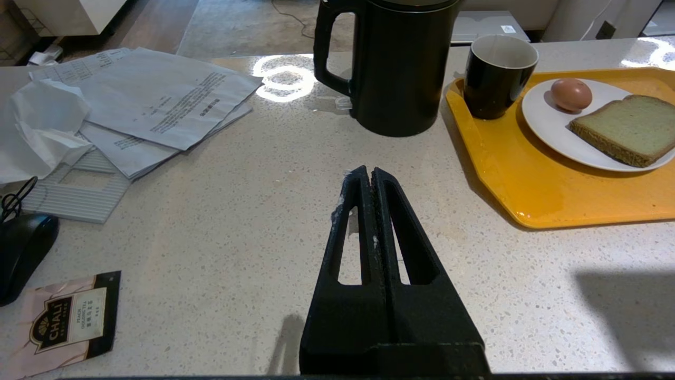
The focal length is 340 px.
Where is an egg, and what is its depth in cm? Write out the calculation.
Location: (570, 91)
Opposite edges: (571, 78), (571, 111)
Size in pixels = 111 − 78 = 33 px
Physical size ≈ 4.9 cm
Distance = focal length × physical size ÷ size in pixels = 340 × 4.9 ÷ 33 = 50.5 cm
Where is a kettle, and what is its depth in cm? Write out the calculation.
Location: (392, 88)
Opposite edges: (314, 68), (444, 68)
Size in pixels = 444 − 314 = 130 px
Physical size ≈ 17.6 cm
Distance = focal length × physical size ÷ size in pixels = 340 × 17.6 ÷ 130 = 46.0 cm
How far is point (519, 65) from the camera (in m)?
0.485
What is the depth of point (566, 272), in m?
0.369
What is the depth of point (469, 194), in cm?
43.7
